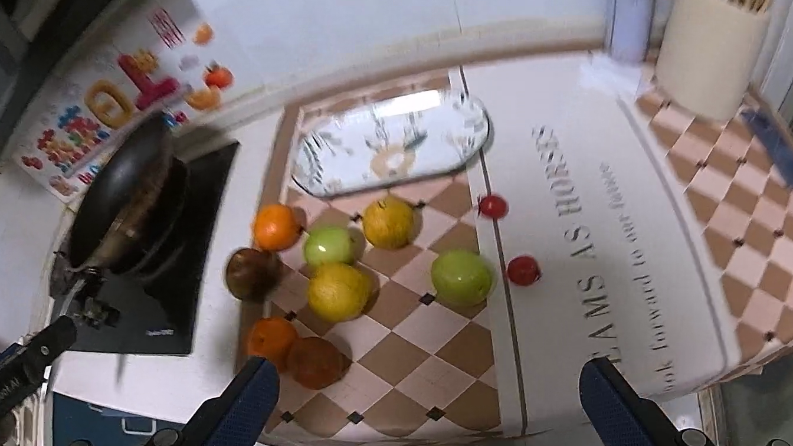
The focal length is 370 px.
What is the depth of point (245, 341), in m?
0.412
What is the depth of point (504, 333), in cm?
35.3
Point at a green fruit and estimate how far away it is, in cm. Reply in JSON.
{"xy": [461, 276], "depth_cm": 34.0}
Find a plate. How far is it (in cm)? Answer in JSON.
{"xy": [406, 138], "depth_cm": 49.0}
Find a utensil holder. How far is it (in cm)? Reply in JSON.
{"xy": [707, 74], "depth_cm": 34.3}
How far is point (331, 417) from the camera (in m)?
0.349
